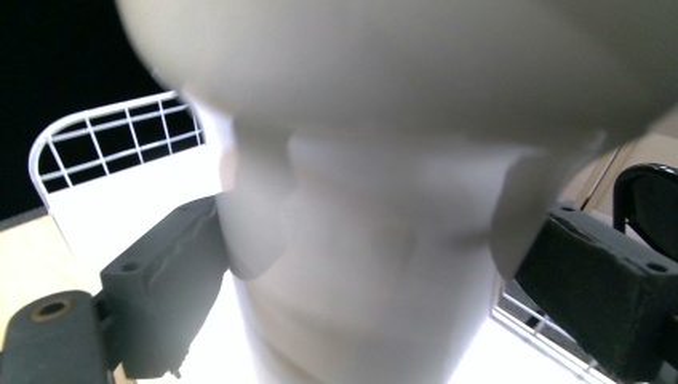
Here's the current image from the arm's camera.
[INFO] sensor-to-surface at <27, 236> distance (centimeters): 48.2
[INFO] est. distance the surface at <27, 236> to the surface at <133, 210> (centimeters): 38.7
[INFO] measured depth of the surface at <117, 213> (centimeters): 23.2
